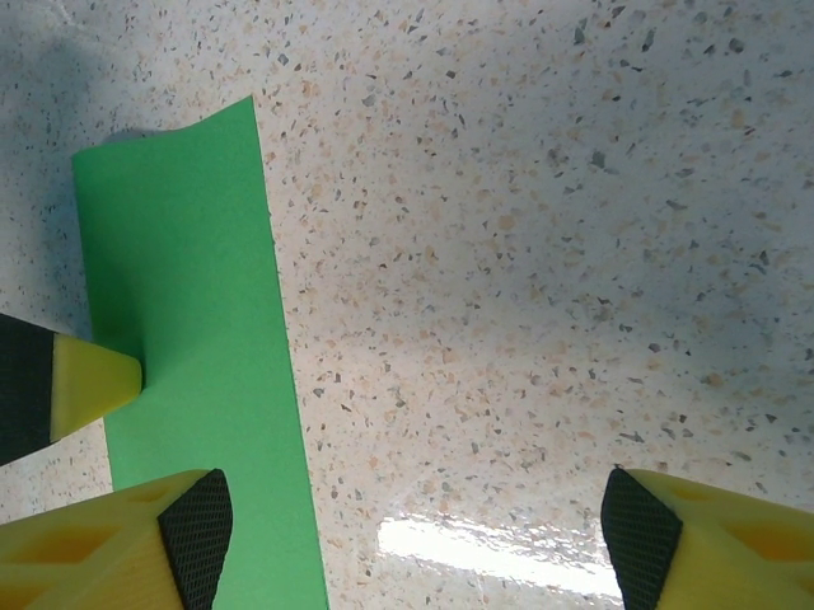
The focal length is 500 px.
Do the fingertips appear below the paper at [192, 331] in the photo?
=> yes
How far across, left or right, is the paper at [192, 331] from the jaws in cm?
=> left 9
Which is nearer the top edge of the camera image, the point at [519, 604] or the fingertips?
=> the fingertips
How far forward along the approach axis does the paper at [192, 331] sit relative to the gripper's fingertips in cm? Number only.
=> 11
